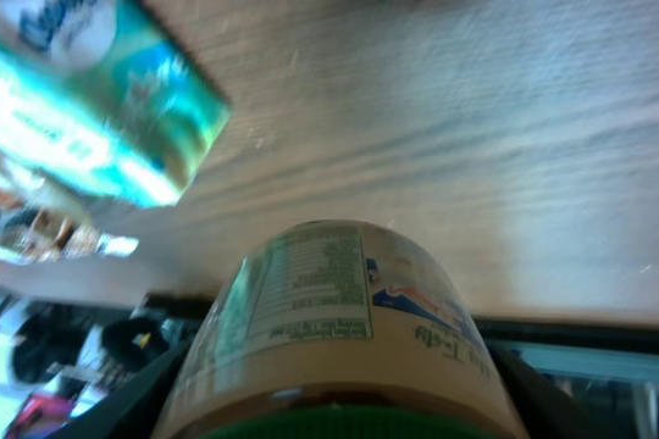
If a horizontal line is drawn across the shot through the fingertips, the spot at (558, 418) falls below it.
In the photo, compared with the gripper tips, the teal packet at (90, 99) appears higher.
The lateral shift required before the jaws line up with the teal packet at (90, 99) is 82 mm to the left.
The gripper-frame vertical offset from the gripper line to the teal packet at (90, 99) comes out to 54 mm up.
